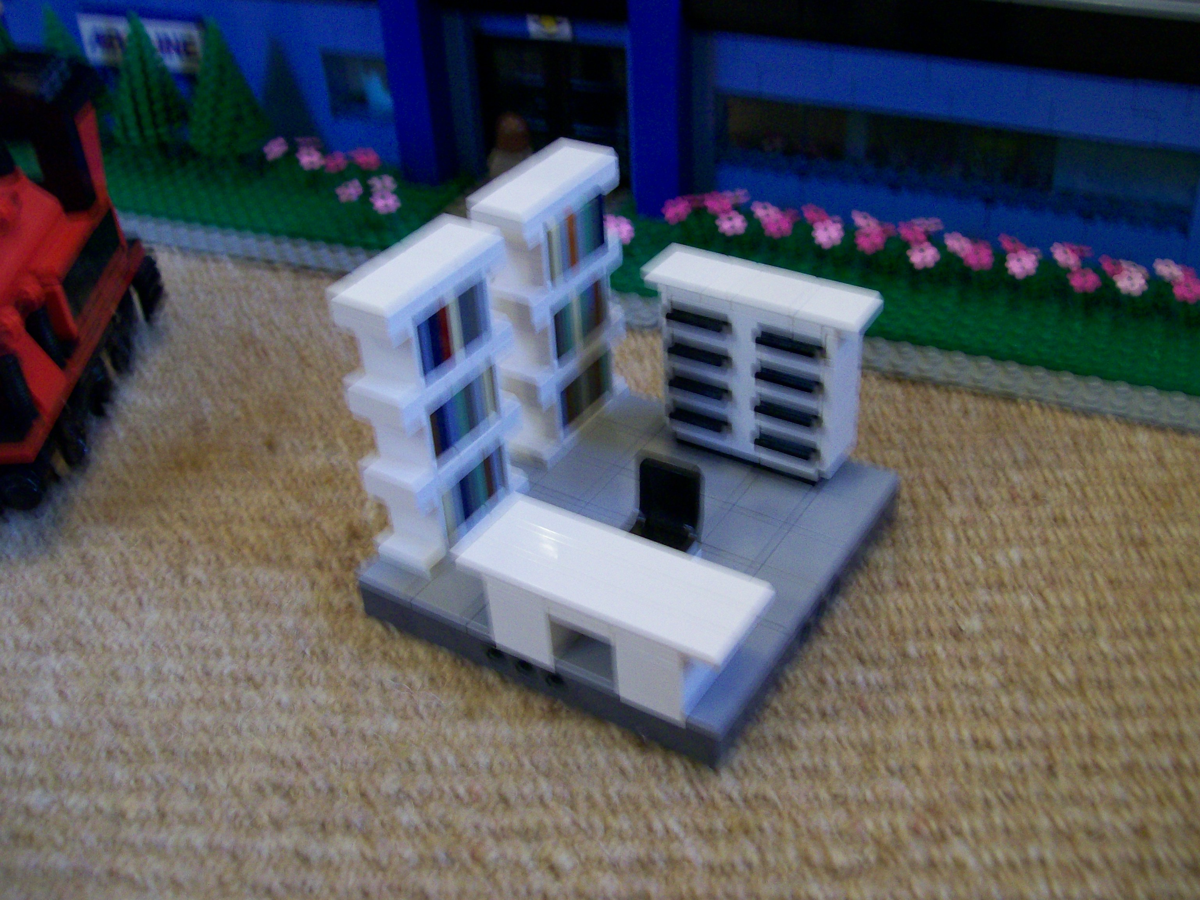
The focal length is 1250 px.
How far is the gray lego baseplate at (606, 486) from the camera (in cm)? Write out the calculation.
Endpoints: (364, 567), (742, 731)
Actual size ≈ 10.0 cm
Apparent size = √((742 - 364)² + (731 - 567)²) = 412 px
Distance from the camera = focal length · actual size / apparent size = 1250 · 10.0 / 412 = 30.3 cm
